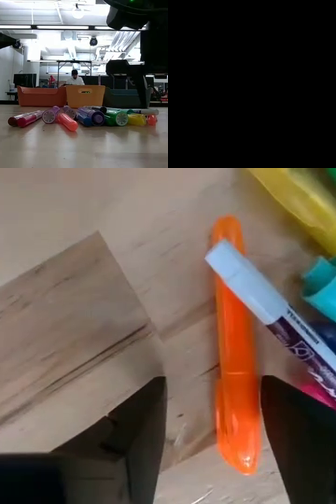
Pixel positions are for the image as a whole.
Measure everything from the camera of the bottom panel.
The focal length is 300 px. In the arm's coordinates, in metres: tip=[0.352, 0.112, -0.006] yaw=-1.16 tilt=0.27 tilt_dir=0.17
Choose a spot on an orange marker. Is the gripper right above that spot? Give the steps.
Orange marker: pixel (238, 383)
Spot straight below the gripper: (216, 386)
Offset right in the picture ≈ 0.007 m
Offset up in the picture ≈ 0.002 m
Picture right, in the arm's axes = (cos(yaw), sin(yaw)) = (cos(-1.16), sin(-1.16)) = (0.399, -0.917)
Picture up, in the arm's axes = (-sin(yaw), cos(yaw)) = (0.917, 0.399)
Move = offset right * picture right + offset up * picture up = 0.007 * (0.399, -0.917) + 0.002 * (0.917, 0.399) = (0.005, -0.006) m
Target = tip + move = (0.352, 0.112) + (0.005, -0.006) = (0.357, 0.106) m
Length of the move = sqrt(0.005^2 + (-0.006)^2) = 0.008 m
Lined up (within 0.02 m)? 0.008 < 0.02, so yes
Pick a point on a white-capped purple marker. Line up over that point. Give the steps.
White-capped purple marker: pixel (304, 345)
Spot straight below the gripper: (216, 386)
Offset right in the picture ≈ 0.026 m
Offset up in the picture ≈ 0.017 m
Picture right, in the arm's axes = (cos(yaw), sin(yaw)) = (cos(-1.16), sin(-1.16)) = (0.399, -0.917)
Picture up, in the arm's axes = (-sin(yaw), cos(yaw)) = (0.917, 0.399)
Move = offset right * picture right + offset up * picture up = 0.026 * (0.399, -0.917) + 0.017 * (0.917, 0.399) = (0.026, -0.017) m
Target = tip + move = (0.352, 0.112) + (0.026, -0.017) = (0.378, 0.095) m
Length of the move = sqrt(0.026^2 + (-0.017)^2) = 0.031 m
Lined up to begin with (within 0.02 m)? 0.031 >= 0.02, so no
